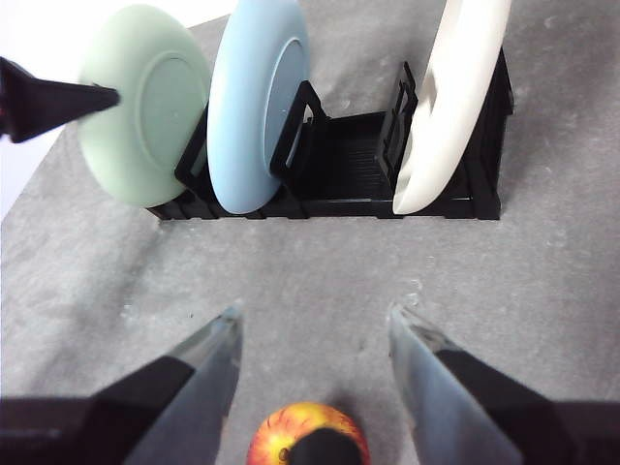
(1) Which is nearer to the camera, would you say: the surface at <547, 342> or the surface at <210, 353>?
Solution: surface at <210, 353>
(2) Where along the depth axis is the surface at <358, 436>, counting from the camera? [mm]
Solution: 284
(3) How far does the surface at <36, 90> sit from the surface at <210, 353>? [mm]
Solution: 322
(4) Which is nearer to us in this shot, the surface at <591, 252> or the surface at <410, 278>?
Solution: surface at <591, 252>
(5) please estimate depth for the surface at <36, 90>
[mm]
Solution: 326
